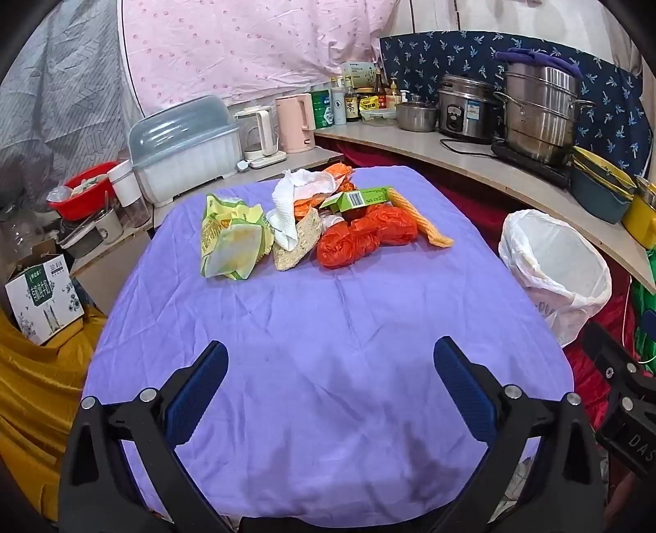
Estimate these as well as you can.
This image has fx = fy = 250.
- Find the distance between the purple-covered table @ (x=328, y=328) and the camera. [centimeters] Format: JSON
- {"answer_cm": 28.4}
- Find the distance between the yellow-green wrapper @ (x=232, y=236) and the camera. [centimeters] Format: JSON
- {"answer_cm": 30.4}
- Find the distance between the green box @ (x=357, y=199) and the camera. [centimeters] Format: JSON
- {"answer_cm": 37.4}
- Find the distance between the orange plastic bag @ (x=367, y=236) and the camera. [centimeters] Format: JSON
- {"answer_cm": 34.0}
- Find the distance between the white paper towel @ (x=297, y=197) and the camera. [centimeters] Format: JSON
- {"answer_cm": 39.5}
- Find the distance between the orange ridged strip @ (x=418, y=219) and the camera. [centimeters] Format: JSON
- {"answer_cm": 36.4}
